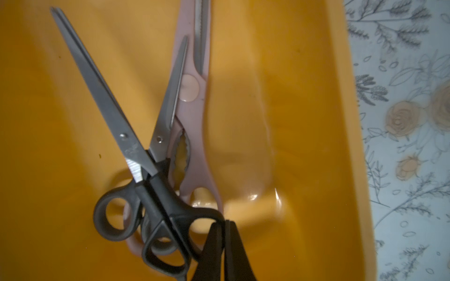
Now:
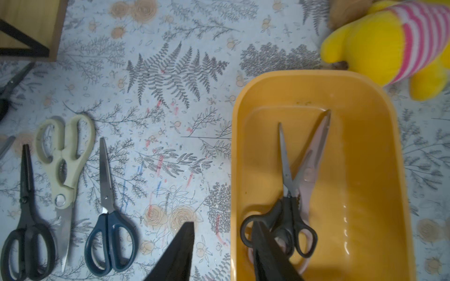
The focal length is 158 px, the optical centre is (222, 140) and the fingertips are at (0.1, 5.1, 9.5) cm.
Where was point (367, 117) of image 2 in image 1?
out of view
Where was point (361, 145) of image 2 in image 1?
out of view
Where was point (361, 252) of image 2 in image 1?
[295, 185]
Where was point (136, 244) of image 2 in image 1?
out of view
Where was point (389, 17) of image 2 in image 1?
out of view
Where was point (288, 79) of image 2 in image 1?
out of view
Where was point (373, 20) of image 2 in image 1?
out of view
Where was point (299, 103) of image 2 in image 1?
out of view
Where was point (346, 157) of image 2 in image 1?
[254, 31]
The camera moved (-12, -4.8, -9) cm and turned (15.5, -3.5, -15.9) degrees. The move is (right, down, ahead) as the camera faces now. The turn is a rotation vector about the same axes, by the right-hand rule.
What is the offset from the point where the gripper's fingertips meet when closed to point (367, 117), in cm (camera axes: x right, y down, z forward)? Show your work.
In image 1: out of view, so can't triangulate
Depth ≈ 17.7 cm
Right of the camera ≈ 16.3 cm
Down from the camera ≈ -2.4 cm
From the fingertips = (right, down, depth) - fingertips = (16.3, -2.4, 17.7) - (0.1, 5.1, 9.5) = (16.2, -7.5, 8.2) cm
Would closing now pinch that exact spot? no
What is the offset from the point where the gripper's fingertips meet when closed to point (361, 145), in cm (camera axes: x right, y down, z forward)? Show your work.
In image 1: out of view, so can't triangulate
Depth ≈ 18.7 cm
Right of the camera = (x - centre x) × depth / focal length = (361 - 222) × 18.7 / 158 = 16.5 cm
Down from the camera = (y - centre y) × depth / focal length = (145 - 140) × 18.7 / 158 = 0.6 cm
From the fingertips = (right, down, depth) - fingertips = (16.5, 0.6, 18.7) - (0.1, 5.1, 9.5) = (16.4, -4.5, 9.2) cm
Would closing now pinch that exact spot? no
